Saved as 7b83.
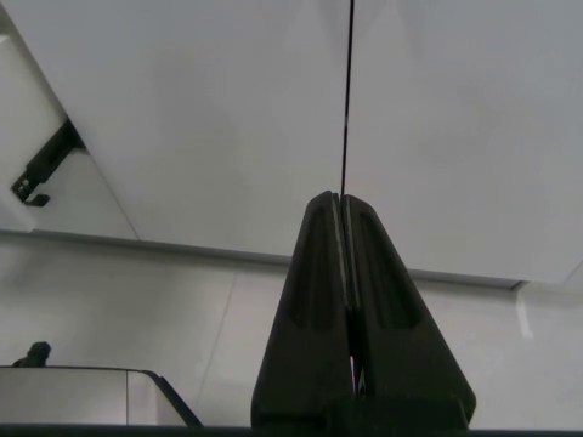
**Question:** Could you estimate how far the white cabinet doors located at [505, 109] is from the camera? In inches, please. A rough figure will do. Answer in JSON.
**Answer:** {"result_in": 18}

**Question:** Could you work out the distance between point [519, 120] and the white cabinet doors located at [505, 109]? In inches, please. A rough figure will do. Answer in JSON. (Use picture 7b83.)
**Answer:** {"result_in": 1}

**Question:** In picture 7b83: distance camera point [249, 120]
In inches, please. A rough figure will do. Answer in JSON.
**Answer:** {"result_in": 21}

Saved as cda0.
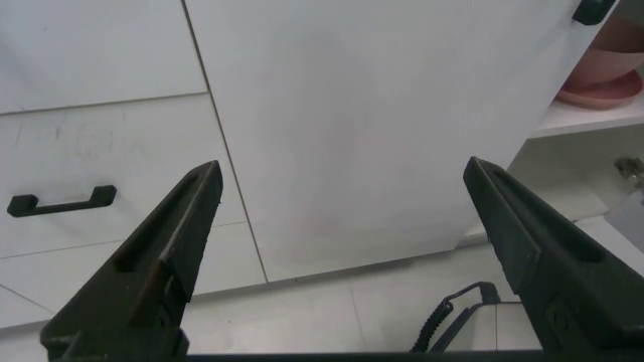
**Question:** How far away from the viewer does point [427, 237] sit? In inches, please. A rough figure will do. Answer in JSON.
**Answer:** {"result_in": 26}

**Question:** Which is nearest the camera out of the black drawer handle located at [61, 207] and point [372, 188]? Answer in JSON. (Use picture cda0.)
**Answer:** {"result": "black drawer handle located at [61, 207]"}

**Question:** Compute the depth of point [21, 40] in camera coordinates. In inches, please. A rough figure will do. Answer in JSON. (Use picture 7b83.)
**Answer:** {"result_in": 19}

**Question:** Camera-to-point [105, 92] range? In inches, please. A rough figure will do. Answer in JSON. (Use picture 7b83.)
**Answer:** {"result_in": 21}

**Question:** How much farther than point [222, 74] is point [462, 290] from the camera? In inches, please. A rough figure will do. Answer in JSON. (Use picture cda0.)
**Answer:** {"result_in": 19}

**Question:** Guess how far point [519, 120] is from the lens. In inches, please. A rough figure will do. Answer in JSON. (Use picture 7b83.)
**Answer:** {"result_in": 19}

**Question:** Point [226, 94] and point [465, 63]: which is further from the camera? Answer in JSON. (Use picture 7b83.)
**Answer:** {"result": "point [226, 94]"}

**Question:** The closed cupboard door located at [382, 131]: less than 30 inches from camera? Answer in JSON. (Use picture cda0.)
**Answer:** {"result": true}

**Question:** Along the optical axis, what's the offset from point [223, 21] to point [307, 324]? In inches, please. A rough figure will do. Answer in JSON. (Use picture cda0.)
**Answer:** {"result_in": 18}

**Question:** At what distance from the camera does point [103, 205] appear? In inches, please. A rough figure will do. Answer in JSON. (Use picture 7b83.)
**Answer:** {"result_in": 29}

